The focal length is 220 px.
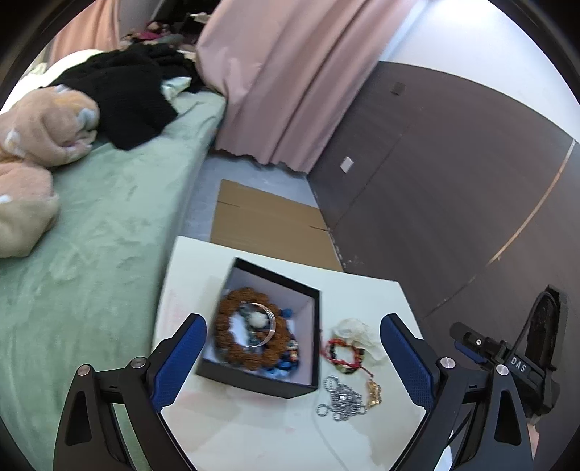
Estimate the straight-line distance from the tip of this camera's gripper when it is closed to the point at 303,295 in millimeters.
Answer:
125

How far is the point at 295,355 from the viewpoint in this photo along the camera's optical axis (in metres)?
0.217

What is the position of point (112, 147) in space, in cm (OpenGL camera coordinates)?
(-38.2, 22.3, -32.1)

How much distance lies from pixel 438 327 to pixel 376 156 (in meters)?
0.904

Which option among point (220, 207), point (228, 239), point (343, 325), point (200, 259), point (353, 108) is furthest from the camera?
point (353, 108)

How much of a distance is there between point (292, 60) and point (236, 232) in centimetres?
109.6

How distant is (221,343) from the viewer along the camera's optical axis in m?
0.190

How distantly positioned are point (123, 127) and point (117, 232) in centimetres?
31.9

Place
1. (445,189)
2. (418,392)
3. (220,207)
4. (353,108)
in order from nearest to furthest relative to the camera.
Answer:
(418,392) < (445,189) < (220,207) < (353,108)

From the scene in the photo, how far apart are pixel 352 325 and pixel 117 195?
0.412 meters

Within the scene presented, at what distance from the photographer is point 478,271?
52.8 cm

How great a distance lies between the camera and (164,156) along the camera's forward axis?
39.1 centimetres

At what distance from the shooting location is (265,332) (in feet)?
0.746

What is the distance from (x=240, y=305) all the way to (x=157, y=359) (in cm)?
17.3

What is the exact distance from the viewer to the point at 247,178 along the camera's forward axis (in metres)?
1.370

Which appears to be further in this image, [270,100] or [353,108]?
[353,108]

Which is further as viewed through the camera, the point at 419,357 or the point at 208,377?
the point at 208,377

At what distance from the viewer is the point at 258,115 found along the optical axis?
3.954 ft

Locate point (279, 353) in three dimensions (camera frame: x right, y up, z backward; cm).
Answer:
(-1.2, -10.2, -20.7)

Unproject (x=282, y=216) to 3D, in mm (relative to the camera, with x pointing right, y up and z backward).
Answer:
(-54, 201, -1248)

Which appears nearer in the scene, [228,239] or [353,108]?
[228,239]

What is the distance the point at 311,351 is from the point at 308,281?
14.3cm

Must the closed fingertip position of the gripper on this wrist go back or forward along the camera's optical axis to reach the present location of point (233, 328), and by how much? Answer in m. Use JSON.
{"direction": "forward", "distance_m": 0.099}

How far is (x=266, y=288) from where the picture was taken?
252 mm

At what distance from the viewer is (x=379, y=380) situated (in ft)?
0.867

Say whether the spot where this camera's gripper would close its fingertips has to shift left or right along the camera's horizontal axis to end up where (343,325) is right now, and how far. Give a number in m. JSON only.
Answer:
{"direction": "right", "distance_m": 0.074}

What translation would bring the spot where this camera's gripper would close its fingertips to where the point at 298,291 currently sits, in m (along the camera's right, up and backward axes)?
(0.008, -0.010, -0.120)
